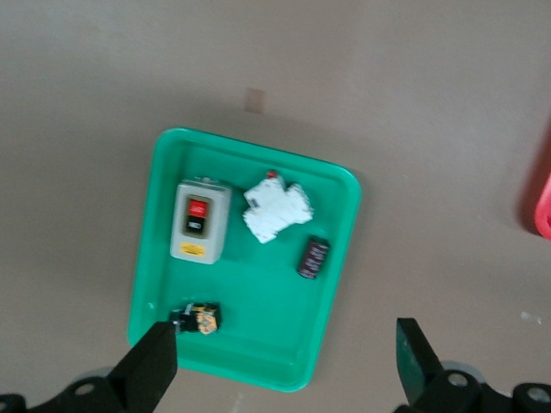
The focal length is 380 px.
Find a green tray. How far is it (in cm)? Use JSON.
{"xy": [275, 311], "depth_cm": 53.3}
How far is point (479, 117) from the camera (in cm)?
46.6
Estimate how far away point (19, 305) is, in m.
0.556
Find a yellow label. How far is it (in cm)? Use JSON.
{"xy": [187, 248], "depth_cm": 46.4}
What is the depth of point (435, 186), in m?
0.486
